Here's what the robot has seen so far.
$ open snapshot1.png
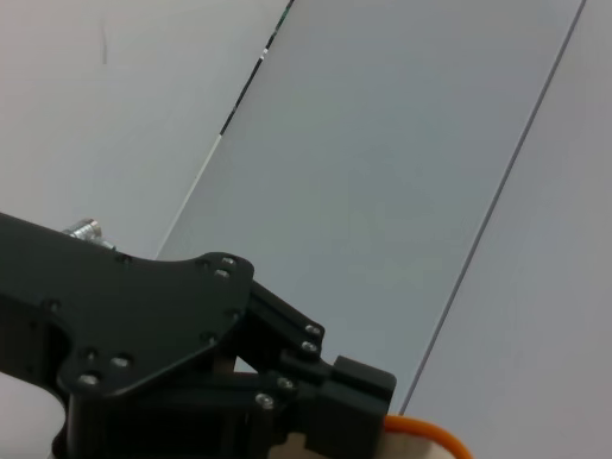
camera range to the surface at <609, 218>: 522 mm.
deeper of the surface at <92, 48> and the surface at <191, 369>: The surface at <92, 48>.
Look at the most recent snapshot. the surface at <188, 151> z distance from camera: 886 mm.
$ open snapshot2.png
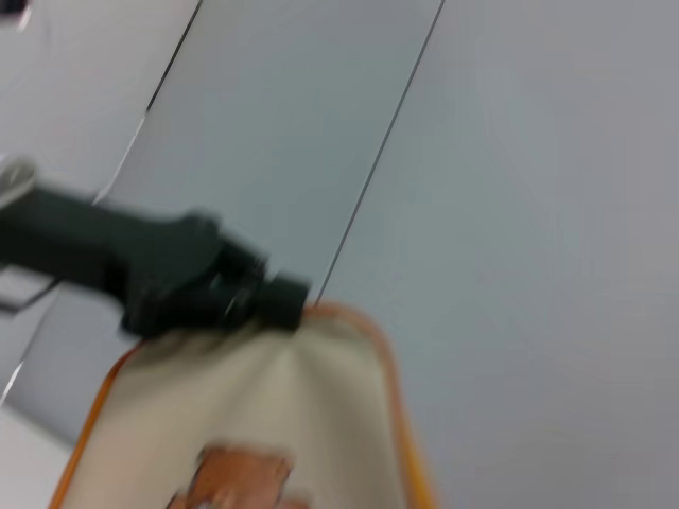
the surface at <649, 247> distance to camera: 554 mm.
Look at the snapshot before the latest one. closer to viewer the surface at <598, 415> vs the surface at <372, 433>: The surface at <372, 433>.
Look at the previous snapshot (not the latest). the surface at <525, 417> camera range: 502 mm.
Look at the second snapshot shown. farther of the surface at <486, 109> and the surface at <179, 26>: The surface at <179, 26>.
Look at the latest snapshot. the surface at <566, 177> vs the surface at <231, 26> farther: The surface at <231, 26>.
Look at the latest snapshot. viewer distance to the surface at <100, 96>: 898 mm.
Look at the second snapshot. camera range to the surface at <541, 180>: 616 mm.
